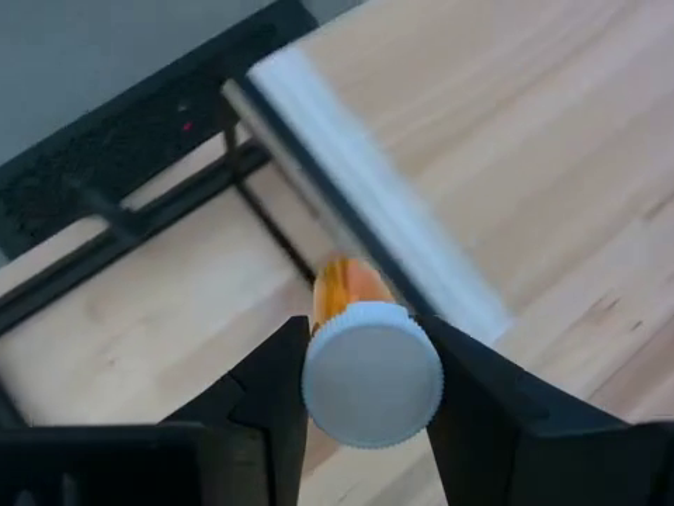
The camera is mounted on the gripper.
Give the depth of the white cap relative to the camera.
83mm
Wider than 54mm? I mean the white cap. Reply YES or NO.
NO
